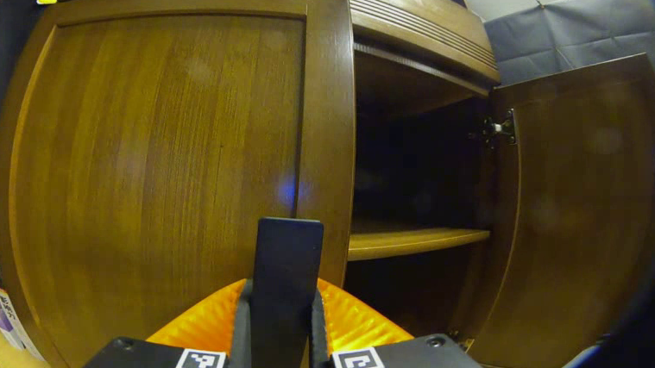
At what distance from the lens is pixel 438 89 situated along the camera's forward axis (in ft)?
1.072

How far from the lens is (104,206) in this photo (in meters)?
0.127

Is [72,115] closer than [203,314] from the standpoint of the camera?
No

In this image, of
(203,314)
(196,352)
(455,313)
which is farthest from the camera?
(455,313)

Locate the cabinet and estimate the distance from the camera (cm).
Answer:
(417,182), 50.5 cm

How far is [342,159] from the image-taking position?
0.525 ft

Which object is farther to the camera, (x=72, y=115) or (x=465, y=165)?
(x=465, y=165)

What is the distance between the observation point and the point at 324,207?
0.158 meters

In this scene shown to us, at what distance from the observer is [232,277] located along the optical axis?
5.79 inches

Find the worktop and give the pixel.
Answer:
[3,354]

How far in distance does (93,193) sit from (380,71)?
0.302 m

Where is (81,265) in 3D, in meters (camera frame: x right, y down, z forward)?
(-0.156, 0.070, 0.122)

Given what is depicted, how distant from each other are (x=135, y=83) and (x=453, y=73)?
33.4 cm

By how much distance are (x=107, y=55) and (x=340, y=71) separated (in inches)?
6.42

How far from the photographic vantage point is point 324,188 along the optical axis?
0.158 m

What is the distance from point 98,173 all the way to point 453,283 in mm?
482

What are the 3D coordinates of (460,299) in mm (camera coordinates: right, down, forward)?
(222, 215, 375)

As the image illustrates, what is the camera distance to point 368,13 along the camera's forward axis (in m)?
0.224

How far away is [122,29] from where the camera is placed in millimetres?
125
